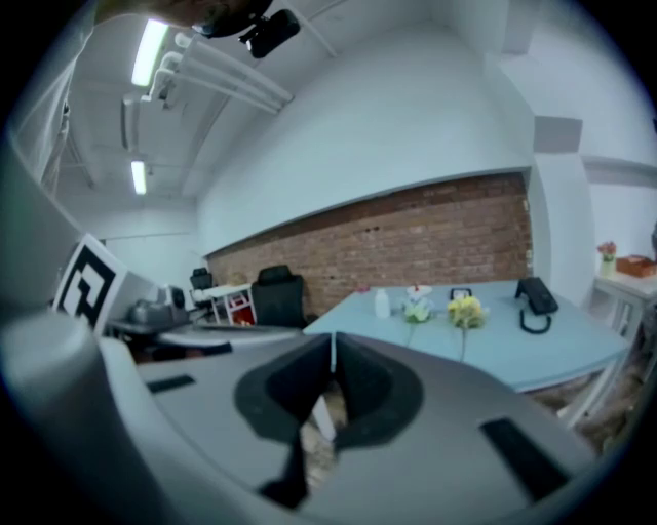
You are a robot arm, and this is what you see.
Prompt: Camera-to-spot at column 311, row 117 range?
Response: 44.6 inches.

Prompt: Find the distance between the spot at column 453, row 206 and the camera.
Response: 31.8 inches.

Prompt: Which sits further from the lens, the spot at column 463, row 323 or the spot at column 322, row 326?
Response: The spot at column 322, row 326.

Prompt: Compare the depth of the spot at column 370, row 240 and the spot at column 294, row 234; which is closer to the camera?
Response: The spot at column 370, row 240.

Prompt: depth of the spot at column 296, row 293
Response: 54.1 inches.

